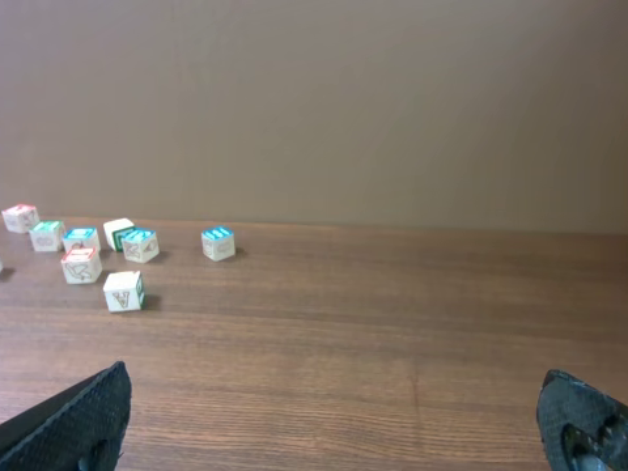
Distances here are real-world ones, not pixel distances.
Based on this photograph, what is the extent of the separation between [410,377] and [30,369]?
0.317 meters

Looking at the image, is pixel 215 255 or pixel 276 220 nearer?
pixel 215 255

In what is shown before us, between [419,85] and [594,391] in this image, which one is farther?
[419,85]

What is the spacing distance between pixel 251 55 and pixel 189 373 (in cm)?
39.5

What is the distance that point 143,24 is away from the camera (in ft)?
1.772

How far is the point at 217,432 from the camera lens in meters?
0.305

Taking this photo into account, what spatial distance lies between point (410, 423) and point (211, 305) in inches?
9.15

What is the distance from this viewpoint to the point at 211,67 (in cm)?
55.6

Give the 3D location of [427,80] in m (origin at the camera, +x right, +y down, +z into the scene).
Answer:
(0.147, -0.201, 0.542)

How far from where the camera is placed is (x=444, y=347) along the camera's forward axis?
1.258 ft

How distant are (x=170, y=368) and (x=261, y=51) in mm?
394

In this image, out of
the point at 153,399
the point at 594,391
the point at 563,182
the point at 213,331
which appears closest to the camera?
the point at 594,391

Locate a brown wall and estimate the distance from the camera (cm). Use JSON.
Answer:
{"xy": [339, 105], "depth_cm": 56.5}

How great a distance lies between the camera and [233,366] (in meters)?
0.364

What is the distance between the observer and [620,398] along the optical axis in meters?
0.325

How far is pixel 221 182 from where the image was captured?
0.627 meters

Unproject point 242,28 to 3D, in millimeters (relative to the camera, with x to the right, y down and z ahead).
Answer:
(-89, -260, 533)

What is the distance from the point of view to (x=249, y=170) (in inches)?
24.23
